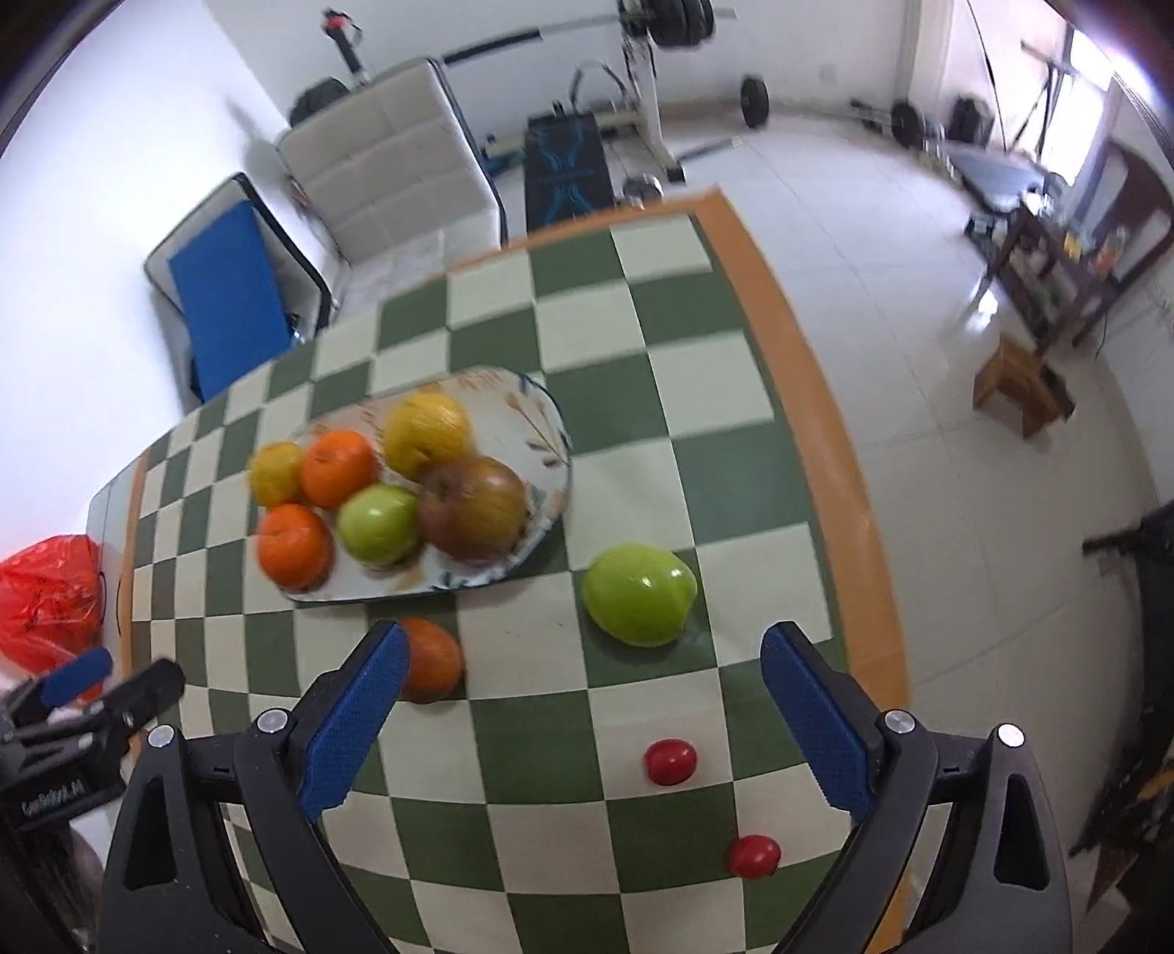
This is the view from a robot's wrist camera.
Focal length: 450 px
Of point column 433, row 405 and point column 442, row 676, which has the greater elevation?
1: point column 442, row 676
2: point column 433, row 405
2
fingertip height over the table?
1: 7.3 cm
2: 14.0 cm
2
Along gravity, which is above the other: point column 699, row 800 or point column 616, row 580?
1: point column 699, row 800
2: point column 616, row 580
2
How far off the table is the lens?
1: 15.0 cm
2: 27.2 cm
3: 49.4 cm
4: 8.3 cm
2
